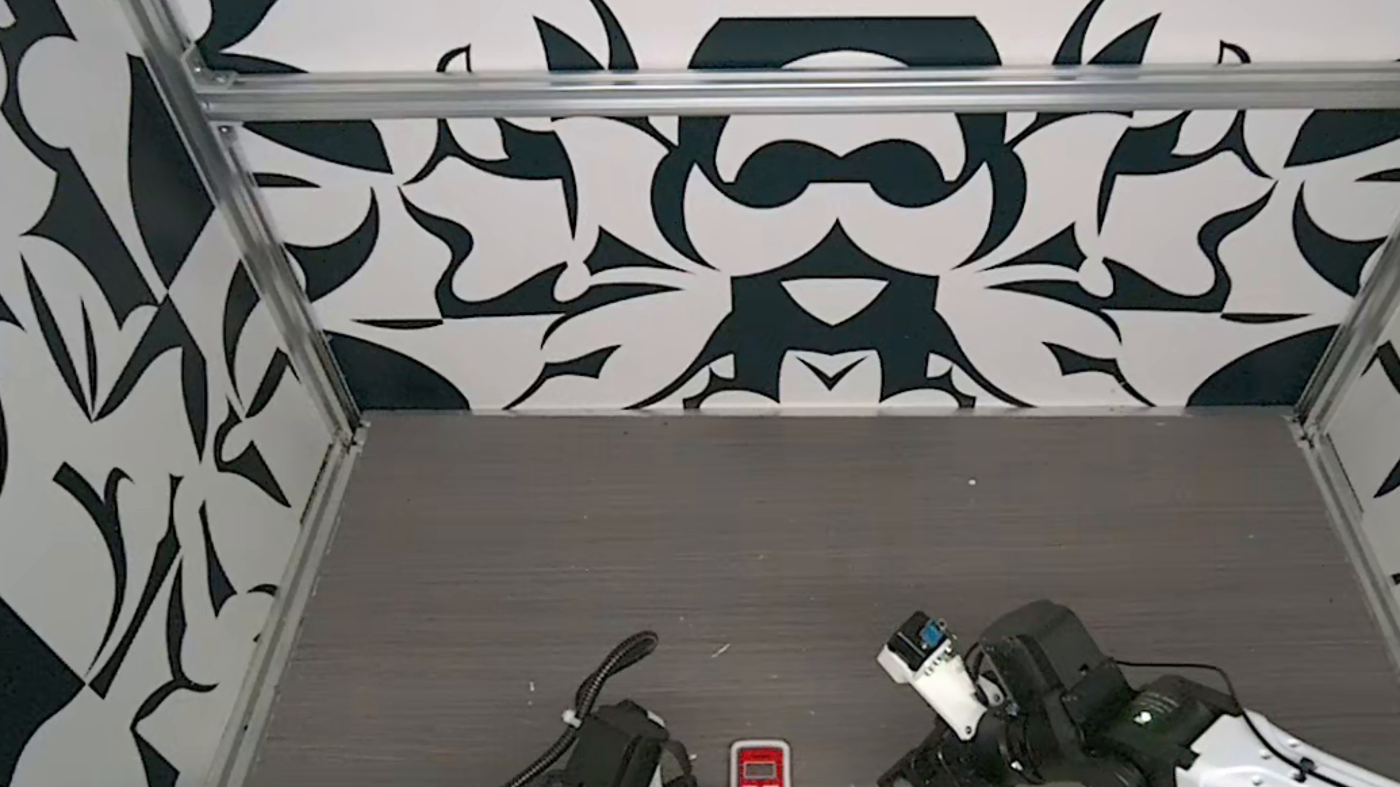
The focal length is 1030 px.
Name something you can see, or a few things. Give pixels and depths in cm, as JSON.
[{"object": "aluminium frame rail", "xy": [793, 93], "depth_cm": 96.8}]
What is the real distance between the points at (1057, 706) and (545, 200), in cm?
73.5
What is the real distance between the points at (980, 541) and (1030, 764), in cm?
45.4
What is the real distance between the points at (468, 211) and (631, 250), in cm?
16.9
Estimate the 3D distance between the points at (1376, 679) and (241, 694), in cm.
114.7
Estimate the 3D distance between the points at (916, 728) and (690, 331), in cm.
60.2
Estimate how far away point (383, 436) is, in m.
1.224
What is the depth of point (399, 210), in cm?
105.5
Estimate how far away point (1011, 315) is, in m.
1.165
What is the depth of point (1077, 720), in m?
0.648
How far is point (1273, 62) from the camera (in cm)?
94.9
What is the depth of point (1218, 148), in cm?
101.6
